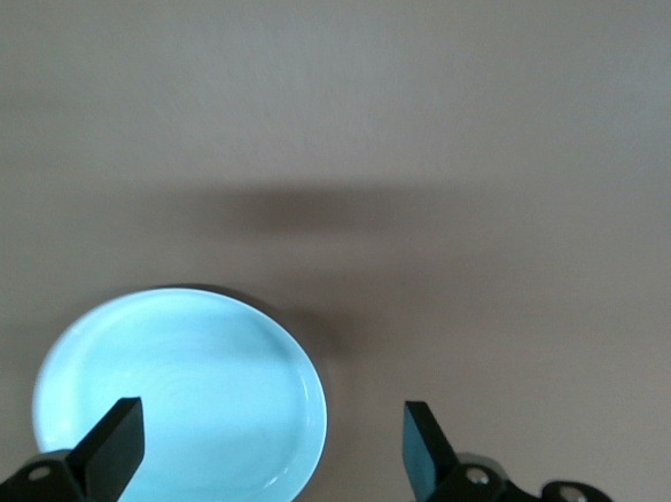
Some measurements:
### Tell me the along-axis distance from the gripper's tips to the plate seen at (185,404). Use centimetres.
13.2

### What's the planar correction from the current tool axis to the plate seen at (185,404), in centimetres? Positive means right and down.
(-7.1, 6.1)

